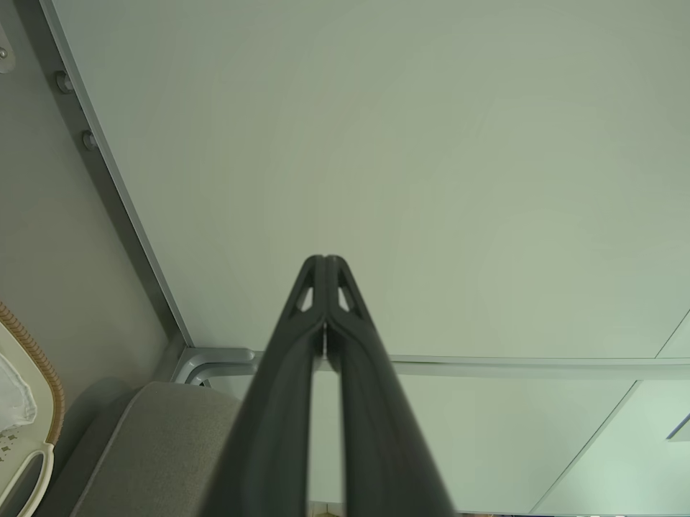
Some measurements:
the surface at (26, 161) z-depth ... 487 mm
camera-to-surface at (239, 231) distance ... 671 mm
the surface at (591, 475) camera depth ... 1238 mm
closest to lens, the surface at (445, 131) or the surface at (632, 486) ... the surface at (445, 131)
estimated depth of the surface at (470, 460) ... 1225 mm
